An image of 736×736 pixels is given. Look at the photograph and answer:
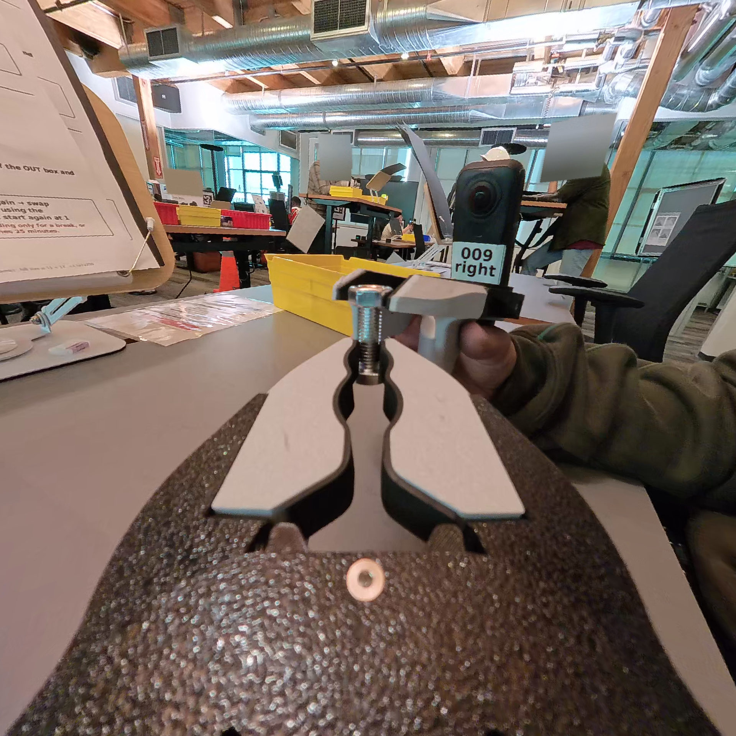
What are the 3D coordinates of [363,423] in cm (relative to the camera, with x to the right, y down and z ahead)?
(-0.5, 5.4, 29.9)

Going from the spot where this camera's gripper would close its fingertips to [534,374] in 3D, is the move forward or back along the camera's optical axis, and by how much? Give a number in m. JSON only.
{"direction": "forward", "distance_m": 0.096}

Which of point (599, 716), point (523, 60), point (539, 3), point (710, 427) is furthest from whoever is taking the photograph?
point (523, 60)

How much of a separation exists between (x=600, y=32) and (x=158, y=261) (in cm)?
447.9

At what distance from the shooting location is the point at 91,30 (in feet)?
14.22

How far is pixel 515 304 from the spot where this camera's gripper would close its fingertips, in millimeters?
92

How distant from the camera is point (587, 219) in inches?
98.63

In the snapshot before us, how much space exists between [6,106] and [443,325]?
1.481ft

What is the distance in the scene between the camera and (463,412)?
3.44 inches

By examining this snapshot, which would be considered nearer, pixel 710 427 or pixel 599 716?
pixel 599 716

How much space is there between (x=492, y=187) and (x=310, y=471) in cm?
22.6

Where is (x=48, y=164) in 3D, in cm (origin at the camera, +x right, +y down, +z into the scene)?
(-31.2, -19.9, 30.2)

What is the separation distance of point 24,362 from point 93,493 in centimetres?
25.0

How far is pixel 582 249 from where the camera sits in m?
2.59

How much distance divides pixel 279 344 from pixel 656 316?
44.84 inches

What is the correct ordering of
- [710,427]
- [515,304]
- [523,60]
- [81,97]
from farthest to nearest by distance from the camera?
[523,60] > [81,97] > [710,427] > [515,304]

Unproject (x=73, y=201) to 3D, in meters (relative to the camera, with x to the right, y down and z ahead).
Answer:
(-0.296, -0.168, 0.311)

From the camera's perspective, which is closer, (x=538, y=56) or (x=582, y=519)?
(x=582, y=519)

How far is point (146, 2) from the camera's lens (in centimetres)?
412.9

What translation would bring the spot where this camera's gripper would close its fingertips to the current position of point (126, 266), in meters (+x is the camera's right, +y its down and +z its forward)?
(-0.259, -0.098, 0.189)

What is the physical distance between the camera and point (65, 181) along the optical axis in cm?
30.9

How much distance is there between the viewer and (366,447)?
0.27m

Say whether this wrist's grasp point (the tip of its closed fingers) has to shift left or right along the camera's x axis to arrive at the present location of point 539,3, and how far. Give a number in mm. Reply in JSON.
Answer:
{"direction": "right", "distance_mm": 1422}

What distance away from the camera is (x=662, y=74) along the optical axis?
8.904 feet

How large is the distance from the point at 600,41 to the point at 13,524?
15.731ft

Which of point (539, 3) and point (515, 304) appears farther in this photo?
point (539, 3)

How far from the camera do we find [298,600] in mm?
47
